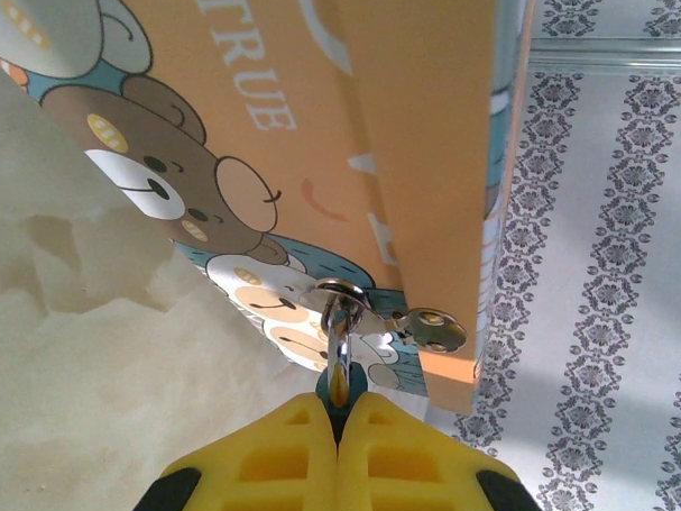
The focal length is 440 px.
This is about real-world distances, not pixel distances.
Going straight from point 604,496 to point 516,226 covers 15.7 inches.
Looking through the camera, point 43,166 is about 3.3 inches away.
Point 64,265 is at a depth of 3.6 inches.
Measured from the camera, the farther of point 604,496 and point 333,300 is point 604,496.
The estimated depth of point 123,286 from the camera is 4.2 inches.
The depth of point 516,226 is 27.5 inches.
